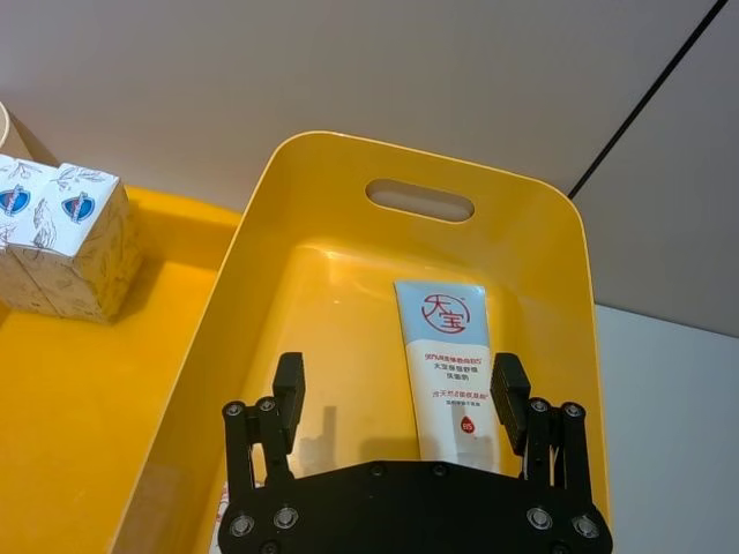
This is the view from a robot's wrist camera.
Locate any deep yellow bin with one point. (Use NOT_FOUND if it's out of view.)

(303, 202)

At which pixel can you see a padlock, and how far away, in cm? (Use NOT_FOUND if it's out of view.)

NOT_FOUND

